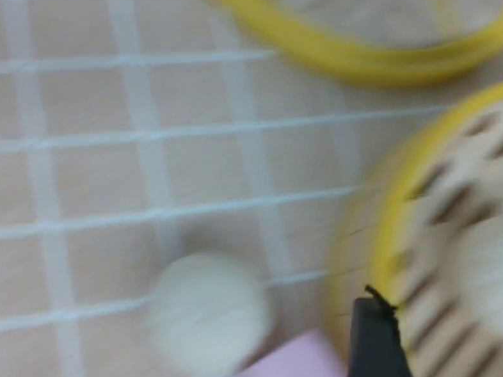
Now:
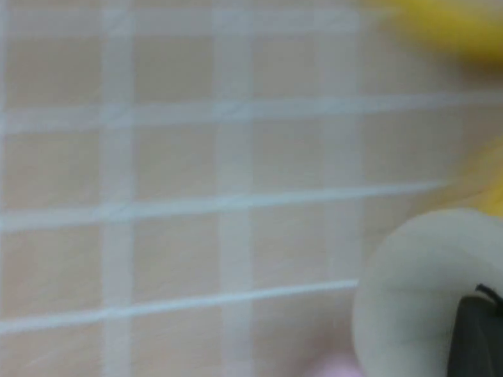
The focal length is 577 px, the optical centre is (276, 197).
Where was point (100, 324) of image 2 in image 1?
[51, 326]
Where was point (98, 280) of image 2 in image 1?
[49, 283]
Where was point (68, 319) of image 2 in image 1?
[19, 322]
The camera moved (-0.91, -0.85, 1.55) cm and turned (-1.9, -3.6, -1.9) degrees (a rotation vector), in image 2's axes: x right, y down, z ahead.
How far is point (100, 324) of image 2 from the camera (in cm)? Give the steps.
Match in image 1: (51, 326)
Lens distortion: small
Without the rotation = (51, 326) rotated by (1.9, 3.6, 1.9) degrees = (89, 297)
Disparity in y = 297 − 324 = -27 px
Pixels from centre = 297 − 197 = 100 px
Depth = (focal length × move down − pixels from centre × move ahead) / disparity = (577 × (-0.85) − 100 × 1.55) / (-27) = (-490.45 − 155) / (-27) = -645.45 / (-27) = 23.9 cm
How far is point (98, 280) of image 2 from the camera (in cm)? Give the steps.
Match in image 1: (49, 283)
Lens distortion: small
Without the rotation = (49, 283) rotated by (1.9, 3.6, 1.9) degrees = (88, 255)
Disparity in y = 255 − 280 = -25 px
Pixels from centre = 255 − 197 = 58 px
Depth = (focal length × move down − pixels from centre × move ahead) / disparity = (577 × (-0.85) − 58 × 1.55) / (-25) = (-490.45 − 89.9) / (-25) = -580.35 / (-25) = 23.2 cm
